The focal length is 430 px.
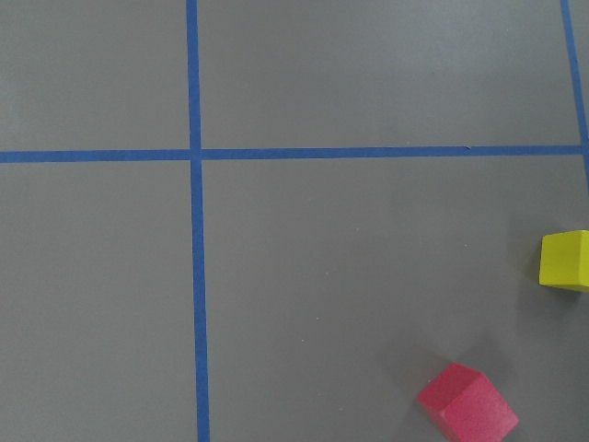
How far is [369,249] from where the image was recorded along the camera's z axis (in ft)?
1.298

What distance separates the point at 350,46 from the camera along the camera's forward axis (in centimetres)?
41.6

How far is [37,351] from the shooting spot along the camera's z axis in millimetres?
346

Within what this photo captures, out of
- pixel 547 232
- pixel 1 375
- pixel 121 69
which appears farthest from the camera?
pixel 547 232

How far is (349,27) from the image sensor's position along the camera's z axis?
1.373ft

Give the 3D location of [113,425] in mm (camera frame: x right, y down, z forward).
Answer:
(-147, 165, 347)

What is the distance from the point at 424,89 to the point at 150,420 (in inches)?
15.40

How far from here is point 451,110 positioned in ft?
1.390

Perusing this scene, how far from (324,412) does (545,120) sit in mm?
363

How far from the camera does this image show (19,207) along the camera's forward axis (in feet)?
1.170

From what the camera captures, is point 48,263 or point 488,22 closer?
point 48,263

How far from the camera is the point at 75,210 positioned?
0.363m

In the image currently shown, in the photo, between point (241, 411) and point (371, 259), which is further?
point (371, 259)

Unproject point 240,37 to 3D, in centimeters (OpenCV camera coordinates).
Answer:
(-5.1, -17.4, 40.2)

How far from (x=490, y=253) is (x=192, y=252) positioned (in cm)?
28.1

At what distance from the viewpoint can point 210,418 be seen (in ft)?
1.178

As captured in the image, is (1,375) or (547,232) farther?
(547,232)

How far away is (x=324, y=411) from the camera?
0.373 meters

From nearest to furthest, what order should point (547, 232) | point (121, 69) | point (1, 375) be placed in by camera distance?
point (1, 375)
point (121, 69)
point (547, 232)

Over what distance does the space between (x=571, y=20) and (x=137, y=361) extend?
1.818 feet

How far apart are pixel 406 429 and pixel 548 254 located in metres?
0.212

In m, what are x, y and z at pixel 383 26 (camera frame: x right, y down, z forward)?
(0.088, -0.195, 0.424)

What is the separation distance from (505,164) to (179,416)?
15.11 inches
